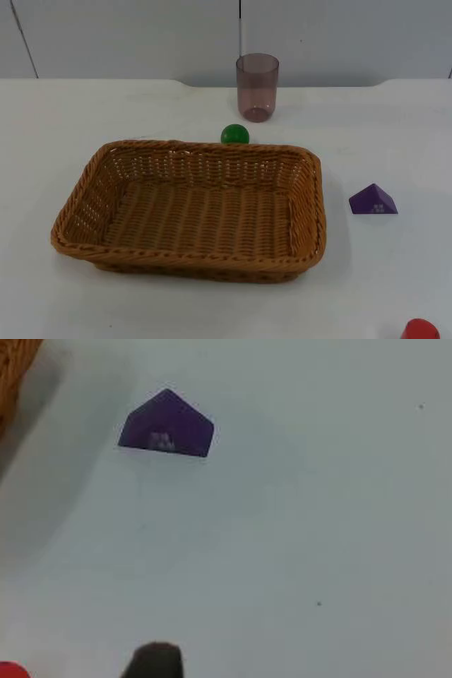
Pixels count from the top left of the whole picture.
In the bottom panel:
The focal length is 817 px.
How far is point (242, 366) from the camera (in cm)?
57.2
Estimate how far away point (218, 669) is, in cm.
41.8
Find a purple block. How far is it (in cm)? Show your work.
Pixel: (167, 425)
Opposite edges: (128, 416), (213, 427)
Apparent size = sqrt((213 - 128)^2 + (427 - 416)^2) = 86 px
Actual size: about 5.4 cm
Distance = focal length * actual size / apparent size = 817 * 5.4 / 86 = 51.3 cm
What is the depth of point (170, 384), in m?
0.561
